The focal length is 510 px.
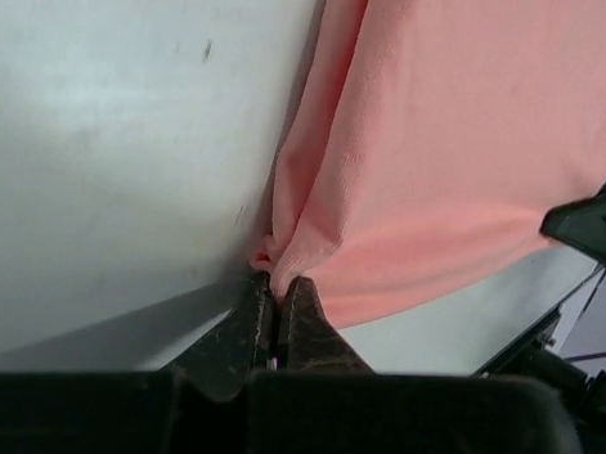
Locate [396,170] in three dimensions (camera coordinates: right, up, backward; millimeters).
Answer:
(30, 18, -163)

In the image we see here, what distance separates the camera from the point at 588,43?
236mm

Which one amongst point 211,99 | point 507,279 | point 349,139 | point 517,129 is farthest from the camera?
point 507,279

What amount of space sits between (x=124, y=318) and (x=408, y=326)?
0.17 metres

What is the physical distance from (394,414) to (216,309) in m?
0.12

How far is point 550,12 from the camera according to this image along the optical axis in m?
0.20

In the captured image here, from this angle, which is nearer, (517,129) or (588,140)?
(517,129)

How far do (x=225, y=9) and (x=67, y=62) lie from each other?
1.35 inches

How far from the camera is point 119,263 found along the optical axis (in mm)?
114

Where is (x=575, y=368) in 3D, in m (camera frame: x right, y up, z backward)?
(0.278, -0.144, -0.509)

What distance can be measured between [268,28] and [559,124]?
0.613ft

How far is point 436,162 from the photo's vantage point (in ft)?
0.60

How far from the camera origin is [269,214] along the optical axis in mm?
143

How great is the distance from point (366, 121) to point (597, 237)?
0.23 metres

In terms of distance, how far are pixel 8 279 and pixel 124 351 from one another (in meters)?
0.04

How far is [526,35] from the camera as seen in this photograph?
0.625 ft

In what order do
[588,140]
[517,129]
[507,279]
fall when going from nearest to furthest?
[517,129] < [588,140] < [507,279]

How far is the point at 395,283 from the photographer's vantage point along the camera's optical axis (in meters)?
0.20

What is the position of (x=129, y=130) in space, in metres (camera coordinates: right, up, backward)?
(-0.035, 0.019, -0.101)

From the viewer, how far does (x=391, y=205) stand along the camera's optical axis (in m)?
0.17

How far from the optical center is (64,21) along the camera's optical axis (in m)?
0.08

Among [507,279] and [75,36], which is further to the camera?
[507,279]

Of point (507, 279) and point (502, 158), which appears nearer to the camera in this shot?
point (502, 158)
